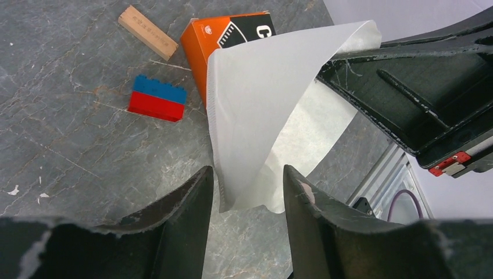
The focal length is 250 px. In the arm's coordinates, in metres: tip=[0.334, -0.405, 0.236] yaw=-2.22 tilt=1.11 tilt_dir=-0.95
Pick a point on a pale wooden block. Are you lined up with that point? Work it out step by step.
Pale wooden block: at (132, 20)
Where the gripper would land if lowered straight down: (164, 174)
Error right in the picture ≈ -0.053 m
Error up in the picture ≈ 0.194 m
Picture right, in the arm's axes = (cos(yaw), sin(yaw)) = (cos(-2.22), sin(-2.22)) = (-0.605, -0.797)
Picture up, in the arm's axes = (-sin(yaw), cos(yaw)) = (0.797, -0.605)
Move = error right * picture right + error up * picture up = -0.053 * (-0.605, -0.797) + 0.194 * (0.797, -0.605) = (0.187, -0.075) m
Goal = tip + move = (0.334, -0.405) + (0.187, -0.075) = (0.521, -0.480) m
Distance to move = sqrt(0.187^2 + (-0.075)^2) = 0.201 m
Lined up (within 0.02 m)? 0.201 >= 0.02, so no
